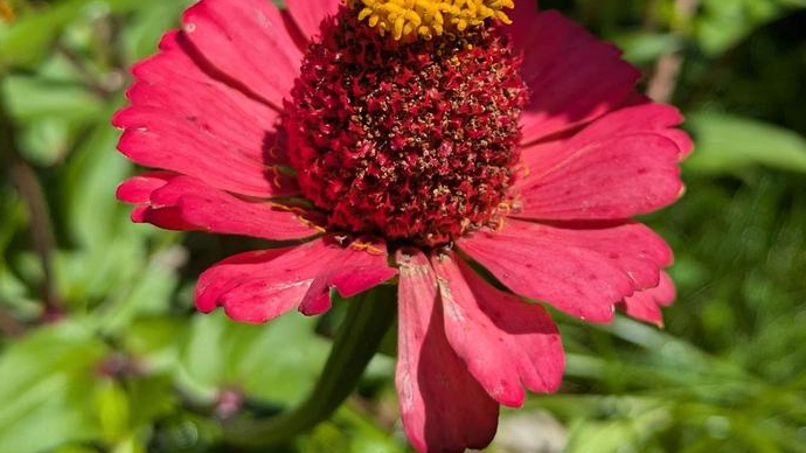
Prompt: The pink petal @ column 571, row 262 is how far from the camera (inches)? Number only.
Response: 7.4

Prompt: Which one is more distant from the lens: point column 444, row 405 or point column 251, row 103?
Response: point column 251, row 103

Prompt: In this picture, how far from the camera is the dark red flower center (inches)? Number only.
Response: 8.0

